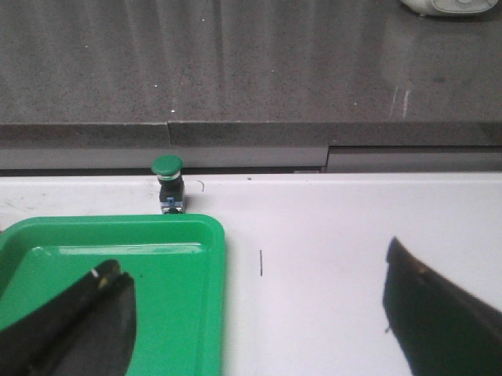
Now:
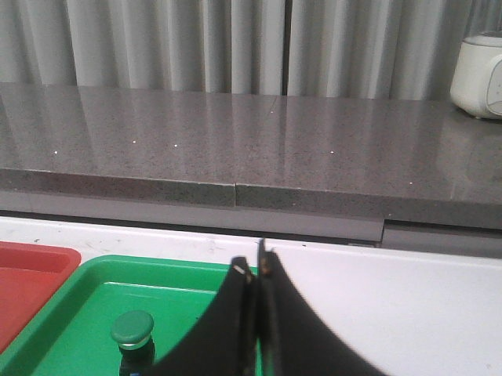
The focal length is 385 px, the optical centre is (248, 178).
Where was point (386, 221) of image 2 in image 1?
[330, 147]
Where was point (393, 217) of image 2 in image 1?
[337, 143]
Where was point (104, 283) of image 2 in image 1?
[33, 249]
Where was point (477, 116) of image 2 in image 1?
[421, 13]
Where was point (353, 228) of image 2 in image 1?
[298, 156]
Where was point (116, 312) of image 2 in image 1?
[50, 281]
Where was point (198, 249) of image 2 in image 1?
[136, 195]
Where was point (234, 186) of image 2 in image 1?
[166, 124]
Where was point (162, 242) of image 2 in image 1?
[94, 191]
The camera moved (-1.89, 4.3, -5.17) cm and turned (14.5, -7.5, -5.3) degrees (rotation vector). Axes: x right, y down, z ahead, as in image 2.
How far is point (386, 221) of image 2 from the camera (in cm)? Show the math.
Same point in image 1: (330, 147)
Lens distortion: small
With the camera's turn undone = (330, 147) rotated by (-14.5, 7.5, 5.3) degrees = (384, 257)
Disparity in y = 257 - 221 = 36 px
Pixels from centre = 257 - 178 = 79 px
Depth = (focal length × move down - pixels from centre × move ahead) / disparity = (385 × 4.3 - 79 × (-5.17)) / 36 = (1655.5 - (-408.43)) / 36 = 2063.93 / 36 = 57.3 cm
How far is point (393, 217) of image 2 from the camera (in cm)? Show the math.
Same point in image 1: (337, 143)
Lens distortion: small
With the camera's turn undone = (337, 143) rotated by (-14.5, 7.5, 5.3) degrees = (392, 253)
Disparity in y = 253 - 217 = 36 px
Pixels from centre = 253 - 178 = 75 px
Depth = (focal length × move down - pixels from centre × move ahead) / disparity = (385 × 4.3 - 75 × (-5.17)) / 36 = (1655.5 - (-387.75)) / 36 = 2043.25 / 36 = 56.8 cm
